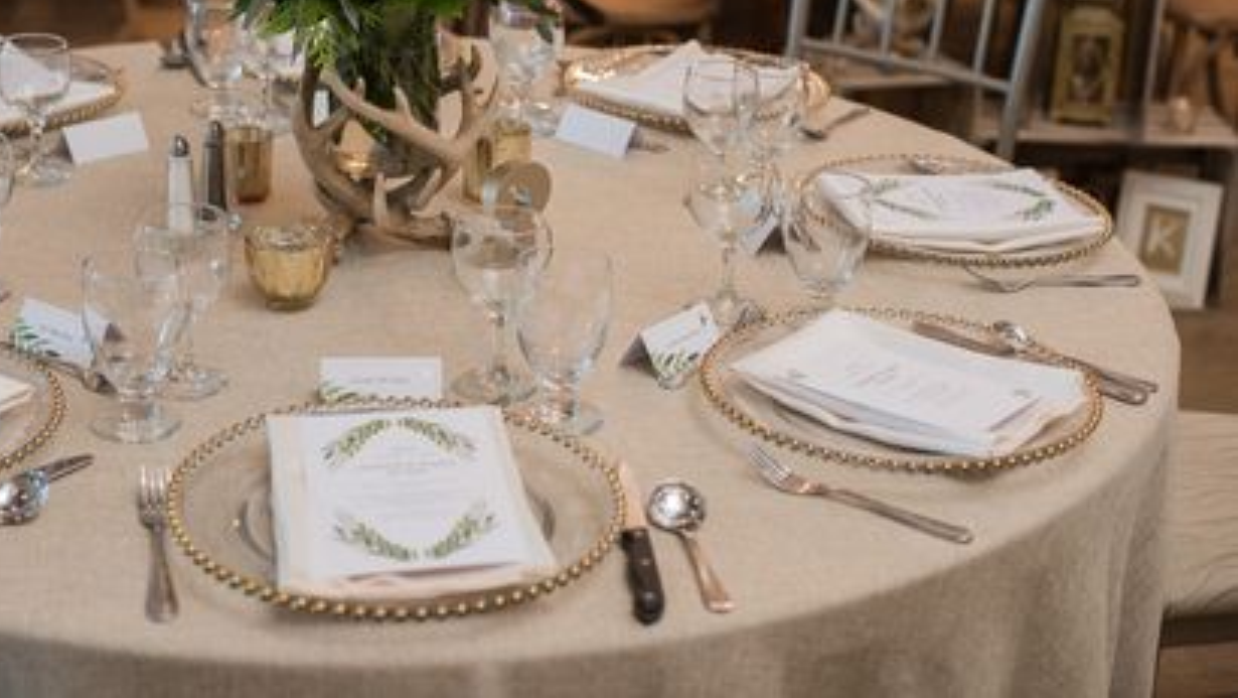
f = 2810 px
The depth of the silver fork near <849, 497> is 2.1 m.
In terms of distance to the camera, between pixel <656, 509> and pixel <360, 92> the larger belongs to pixel <360, 92>.
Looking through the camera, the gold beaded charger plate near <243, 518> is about 2.0 m away.
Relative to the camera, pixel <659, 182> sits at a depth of 2.8 m.
